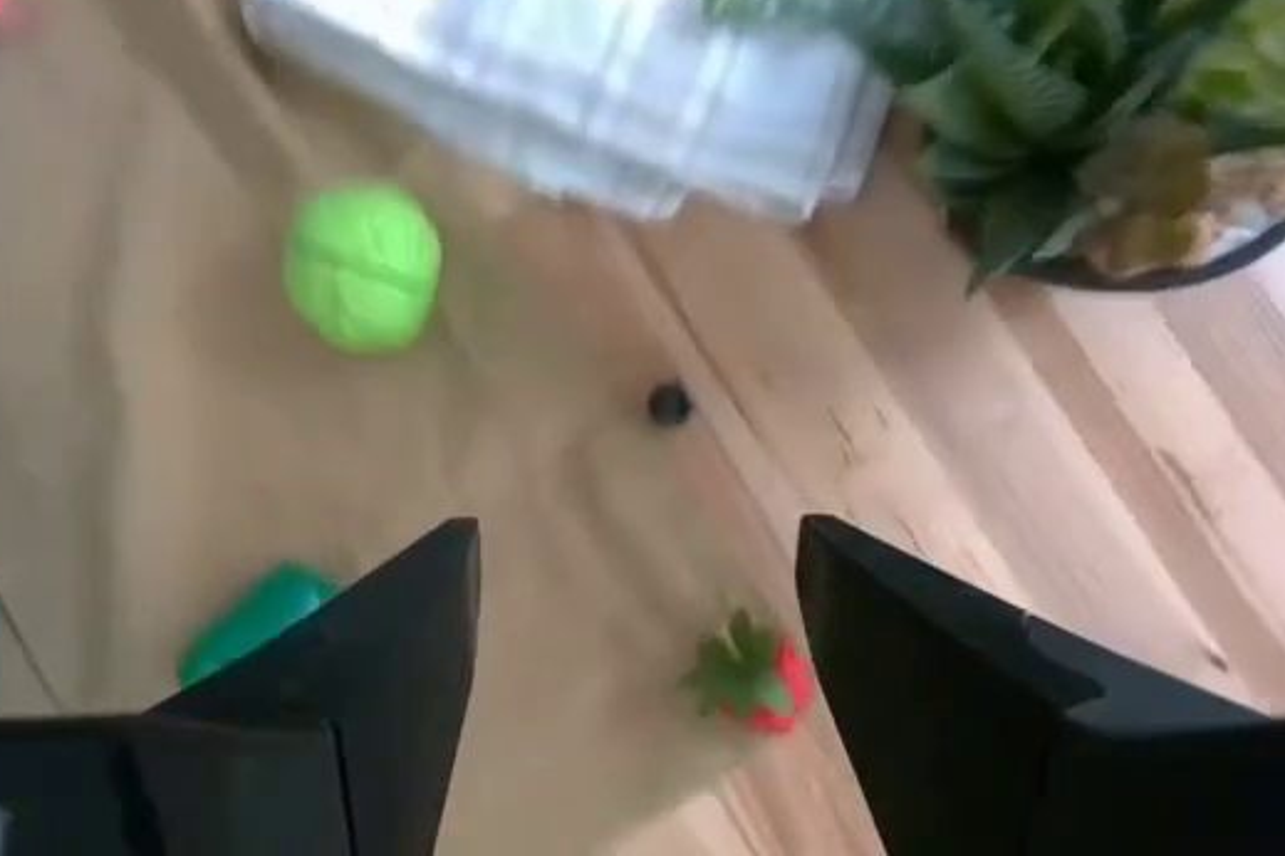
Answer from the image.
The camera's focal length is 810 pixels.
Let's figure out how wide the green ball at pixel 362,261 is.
Roughly 1.8 inches.
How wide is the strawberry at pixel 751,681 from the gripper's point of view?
Roughly 1.4 inches.
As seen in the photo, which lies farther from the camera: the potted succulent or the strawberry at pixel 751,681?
The strawberry.
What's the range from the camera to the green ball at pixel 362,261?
Roughly 9.5 inches.
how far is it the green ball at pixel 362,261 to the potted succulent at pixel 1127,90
Roughly 7.7 inches.
